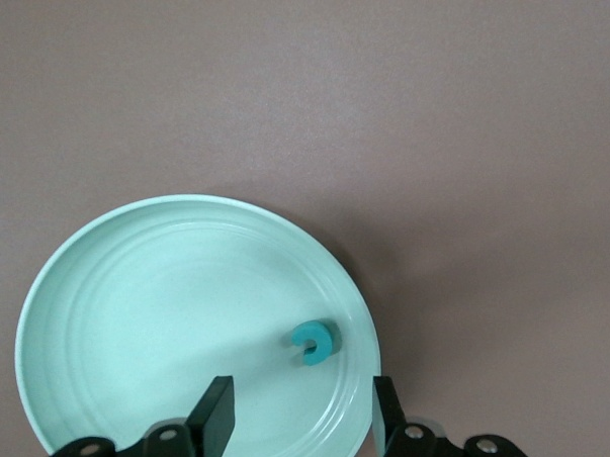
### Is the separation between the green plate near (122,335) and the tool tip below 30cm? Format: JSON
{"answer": true}

